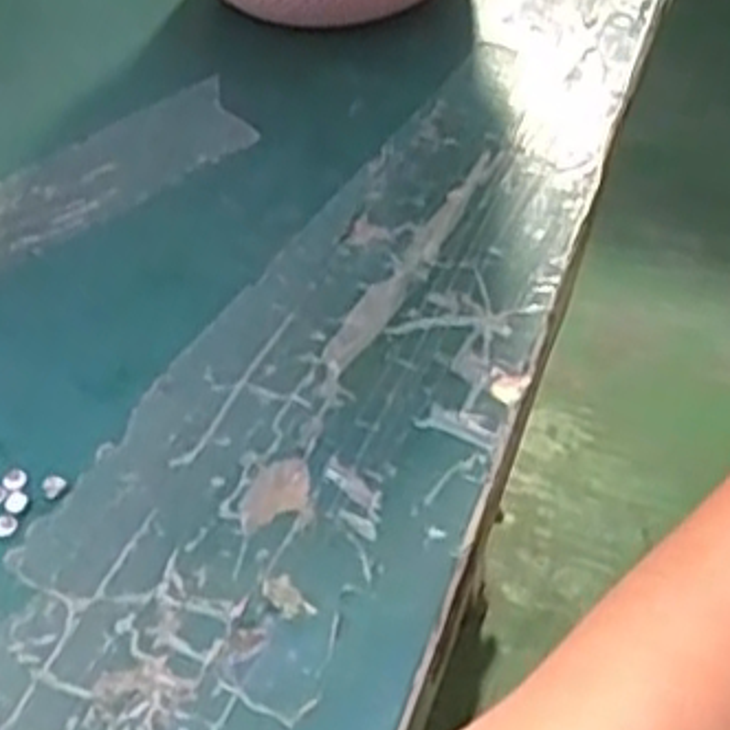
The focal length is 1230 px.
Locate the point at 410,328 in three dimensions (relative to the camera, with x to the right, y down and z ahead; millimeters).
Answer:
(12, -10, 344)

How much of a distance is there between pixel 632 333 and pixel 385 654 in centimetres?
105.8

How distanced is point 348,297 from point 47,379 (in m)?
0.087

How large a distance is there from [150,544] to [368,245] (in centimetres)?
11.5

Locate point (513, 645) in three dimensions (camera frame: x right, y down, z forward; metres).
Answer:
(0.126, 0.237, 1.092)

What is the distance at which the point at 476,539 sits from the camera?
300 millimetres

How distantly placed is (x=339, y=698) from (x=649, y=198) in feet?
4.159

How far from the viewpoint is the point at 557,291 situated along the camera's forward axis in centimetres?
34.9

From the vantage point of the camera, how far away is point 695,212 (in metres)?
1.452

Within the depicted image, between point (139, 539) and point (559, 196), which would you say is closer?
point (139, 539)

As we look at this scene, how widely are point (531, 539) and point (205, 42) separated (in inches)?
30.63

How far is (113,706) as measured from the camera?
273 mm

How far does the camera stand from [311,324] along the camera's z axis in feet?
1.138

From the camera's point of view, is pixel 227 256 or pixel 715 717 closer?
pixel 715 717

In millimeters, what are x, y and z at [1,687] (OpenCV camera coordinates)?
(-81, 71, 278)

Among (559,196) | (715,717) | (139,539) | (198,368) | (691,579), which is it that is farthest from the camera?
(559,196)

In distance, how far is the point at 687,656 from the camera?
0.783 ft

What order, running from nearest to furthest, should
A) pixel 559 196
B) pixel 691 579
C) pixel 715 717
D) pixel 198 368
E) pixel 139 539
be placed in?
pixel 715 717, pixel 691 579, pixel 139 539, pixel 198 368, pixel 559 196

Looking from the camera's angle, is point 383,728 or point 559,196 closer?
point 383,728

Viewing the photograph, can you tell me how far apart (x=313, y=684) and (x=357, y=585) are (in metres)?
0.026

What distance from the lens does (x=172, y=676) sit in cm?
27.7

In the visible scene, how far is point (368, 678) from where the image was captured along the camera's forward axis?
27.6 cm

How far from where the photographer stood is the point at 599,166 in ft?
1.258
